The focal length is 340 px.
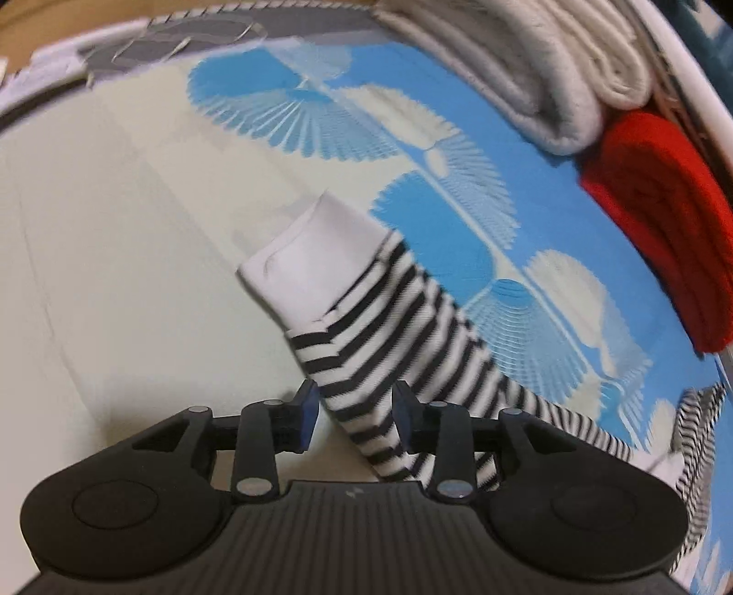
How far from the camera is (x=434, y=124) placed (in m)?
0.402

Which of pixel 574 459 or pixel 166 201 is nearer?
pixel 574 459

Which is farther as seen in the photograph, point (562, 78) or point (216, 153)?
point (562, 78)

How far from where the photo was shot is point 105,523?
0.125ft

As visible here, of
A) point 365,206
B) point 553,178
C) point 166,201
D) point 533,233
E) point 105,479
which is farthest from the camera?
point 553,178

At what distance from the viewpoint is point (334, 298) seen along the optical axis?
0.226 metres

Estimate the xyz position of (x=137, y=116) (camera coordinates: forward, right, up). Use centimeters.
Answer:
(24.9, -22.3, 19.1)

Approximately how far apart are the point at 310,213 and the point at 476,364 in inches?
6.45

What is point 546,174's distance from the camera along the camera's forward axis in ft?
1.567

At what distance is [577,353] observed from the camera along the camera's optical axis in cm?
30.6

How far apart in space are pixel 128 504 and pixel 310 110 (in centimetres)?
37.7

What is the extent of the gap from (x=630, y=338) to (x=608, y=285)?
0.086 metres

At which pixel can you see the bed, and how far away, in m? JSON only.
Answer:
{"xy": [115, 229], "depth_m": 0.200}

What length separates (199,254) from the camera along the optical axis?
217 mm

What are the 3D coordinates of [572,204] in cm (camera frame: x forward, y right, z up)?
(46.8, 36.1, 17.1)

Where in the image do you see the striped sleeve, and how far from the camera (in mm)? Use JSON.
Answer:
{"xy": [390, 321], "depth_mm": 222}

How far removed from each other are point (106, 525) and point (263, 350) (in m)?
0.169

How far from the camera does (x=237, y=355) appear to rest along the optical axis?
19.8cm

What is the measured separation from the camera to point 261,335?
209 mm
